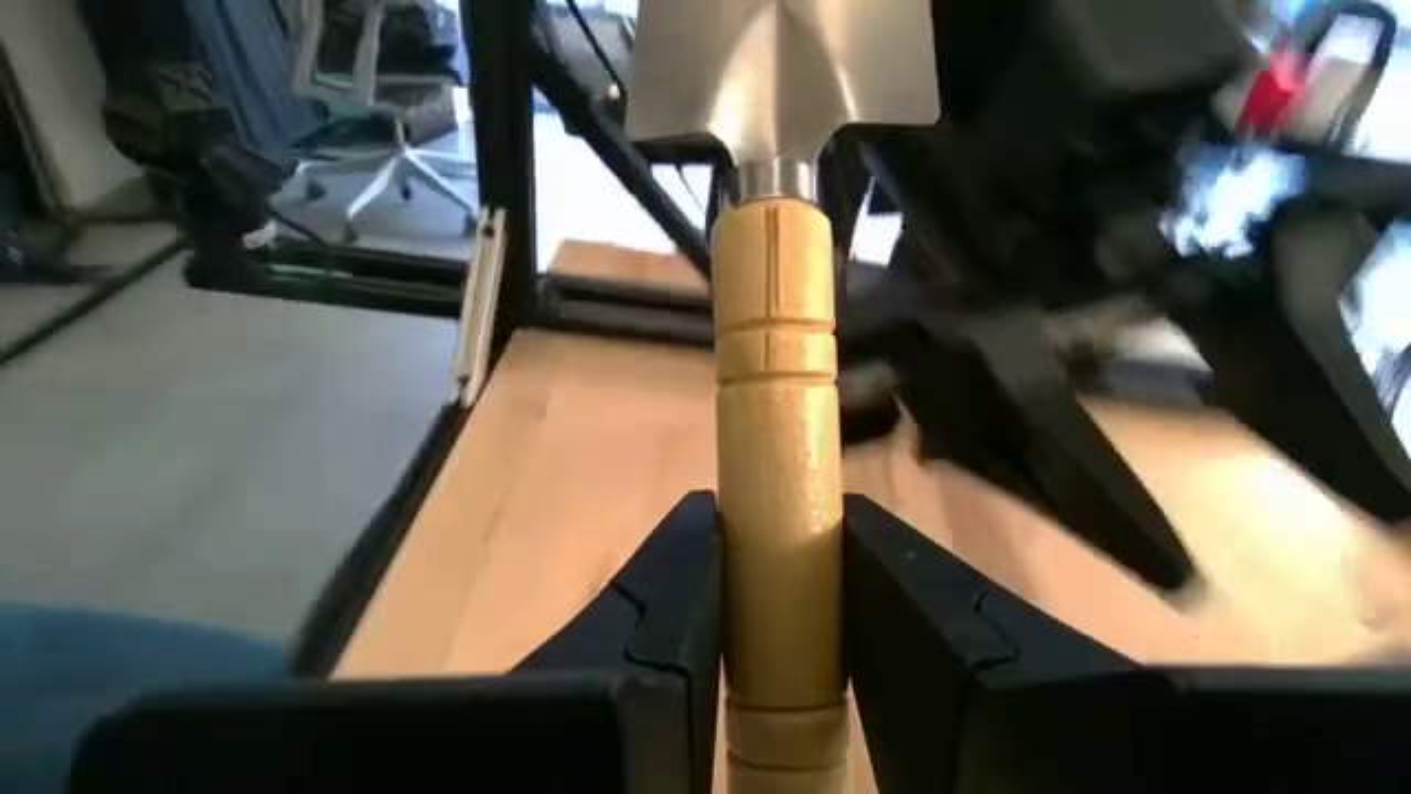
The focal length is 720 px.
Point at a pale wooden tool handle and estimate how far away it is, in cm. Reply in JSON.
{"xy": [777, 349], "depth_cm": 9.2}
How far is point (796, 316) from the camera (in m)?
0.093
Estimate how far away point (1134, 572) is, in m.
0.163
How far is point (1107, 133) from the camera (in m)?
0.180
